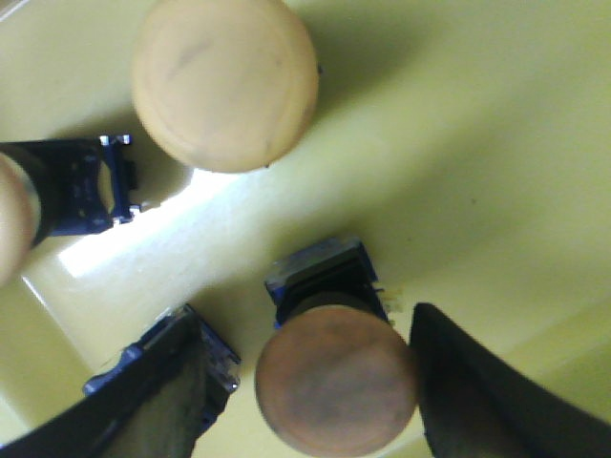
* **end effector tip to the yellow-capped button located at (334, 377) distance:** 1.5 centimeters
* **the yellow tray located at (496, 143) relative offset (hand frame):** 6.6 centimeters right, then 3.6 centimeters up, then 7.0 centimeters forward
